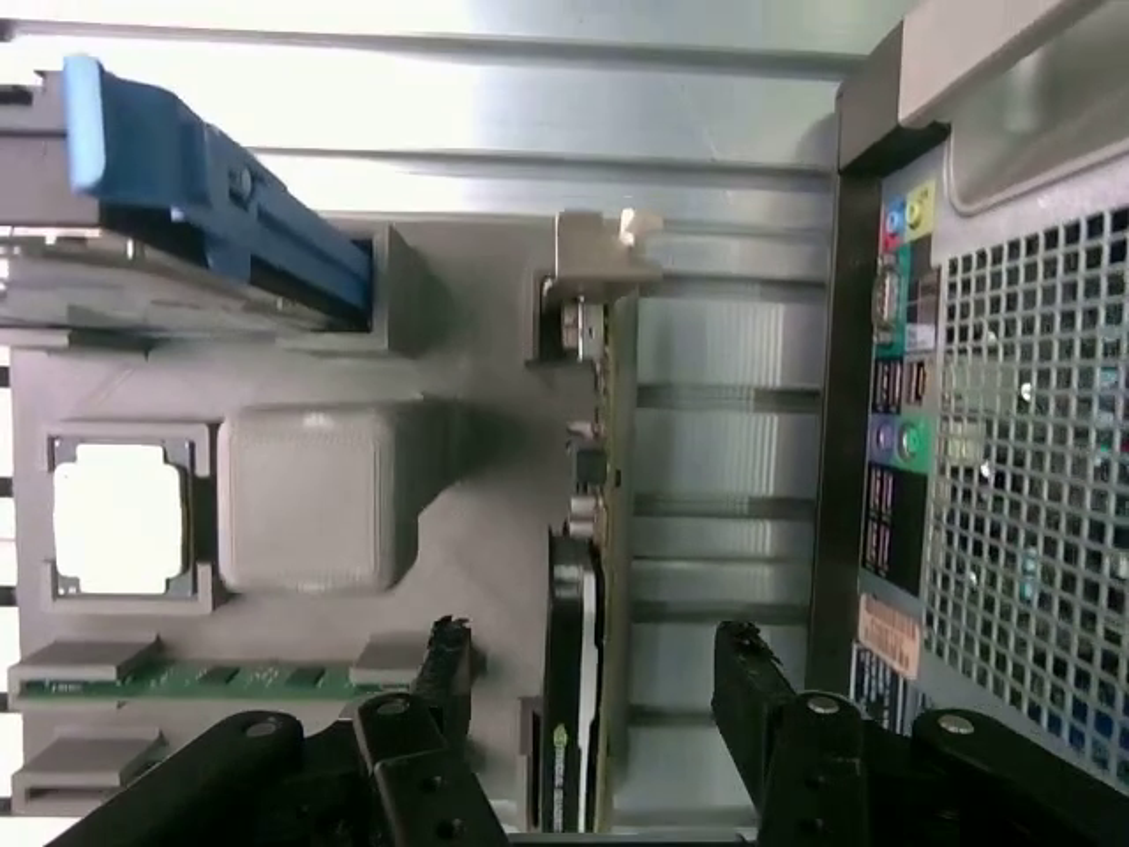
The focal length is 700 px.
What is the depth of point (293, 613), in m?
0.247
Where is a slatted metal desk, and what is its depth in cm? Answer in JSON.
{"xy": [530, 106], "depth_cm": 24.4}
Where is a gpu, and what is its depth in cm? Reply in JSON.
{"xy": [600, 450], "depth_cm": 17.7}
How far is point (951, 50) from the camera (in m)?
0.169
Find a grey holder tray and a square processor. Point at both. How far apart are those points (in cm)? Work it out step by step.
Grey holder tray: pixel (477, 512), depth ≈ 24.7 cm
Square processor: pixel (115, 516), depth ≈ 22.7 cm
Offset in the image plane ≈ 11.7 cm
Depth offset = 24.7 − 22.7 = 2.0 cm
Straight-line distance = √(offset in the image plane² + depth offset²) = √(11.7² + 2.0²) = 11.9 cm
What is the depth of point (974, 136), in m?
0.188
